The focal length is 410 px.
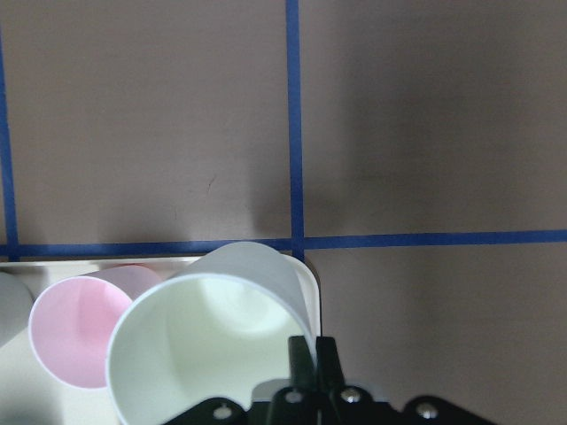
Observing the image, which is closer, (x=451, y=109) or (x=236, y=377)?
(x=236, y=377)

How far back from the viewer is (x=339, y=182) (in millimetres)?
348

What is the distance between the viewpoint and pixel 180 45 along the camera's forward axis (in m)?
0.342

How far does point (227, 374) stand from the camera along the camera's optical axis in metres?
0.204

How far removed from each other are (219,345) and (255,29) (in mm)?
254

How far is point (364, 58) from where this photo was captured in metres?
0.339

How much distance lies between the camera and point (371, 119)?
0.343 metres

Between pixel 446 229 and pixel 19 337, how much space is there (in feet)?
1.237

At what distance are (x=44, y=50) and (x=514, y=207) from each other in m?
0.419

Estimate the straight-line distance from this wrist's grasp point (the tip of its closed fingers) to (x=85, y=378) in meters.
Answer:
0.191

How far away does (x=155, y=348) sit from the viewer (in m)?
0.184

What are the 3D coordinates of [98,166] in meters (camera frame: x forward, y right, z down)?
(0.353, -0.162, -0.040)

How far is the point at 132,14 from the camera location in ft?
1.120

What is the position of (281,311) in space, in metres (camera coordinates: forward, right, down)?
(0.218, -0.003, 0.053)

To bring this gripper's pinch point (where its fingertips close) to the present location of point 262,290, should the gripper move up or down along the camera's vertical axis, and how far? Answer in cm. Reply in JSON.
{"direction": "up", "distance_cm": 3.0}

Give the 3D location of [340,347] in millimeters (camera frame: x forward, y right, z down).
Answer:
(359, 47, 119)

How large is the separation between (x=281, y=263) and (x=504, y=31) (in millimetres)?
283

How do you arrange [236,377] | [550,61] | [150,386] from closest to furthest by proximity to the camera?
1. [150,386]
2. [236,377]
3. [550,61]

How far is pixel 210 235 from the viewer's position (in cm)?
35.4

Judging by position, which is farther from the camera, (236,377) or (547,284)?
(547,284)

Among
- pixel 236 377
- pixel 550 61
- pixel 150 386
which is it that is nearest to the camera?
pixel 150 386

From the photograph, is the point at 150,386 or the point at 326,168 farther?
the point at 326,168

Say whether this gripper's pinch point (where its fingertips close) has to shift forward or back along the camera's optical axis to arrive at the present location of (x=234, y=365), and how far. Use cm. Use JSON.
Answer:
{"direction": "forward", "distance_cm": 4.9}

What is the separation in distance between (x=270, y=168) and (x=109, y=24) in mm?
181

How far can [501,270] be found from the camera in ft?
1.147

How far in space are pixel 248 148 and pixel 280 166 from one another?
3.1 centimetres

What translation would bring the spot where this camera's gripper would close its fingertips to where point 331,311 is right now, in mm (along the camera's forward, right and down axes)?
(196, 27, 28)
